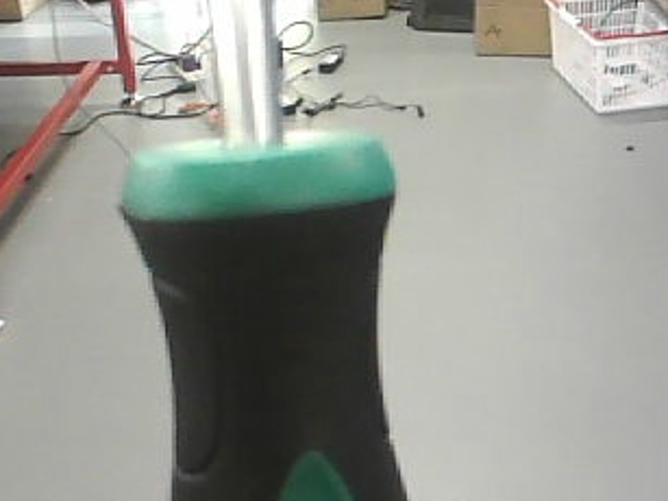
Please tell me whether point (503, 59) or point (92, 214) is farther from the camera. Answer in JSON.

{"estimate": "point (503, 59)"}

Work out how far point (92, 214) is from point (364, 336). Report lengths in feet. Answer in JSON.

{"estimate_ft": 8.8}

Depth of point (364, 336) from the viewer? Report lengths in feet. Answer in JSON.

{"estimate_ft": 0.3}

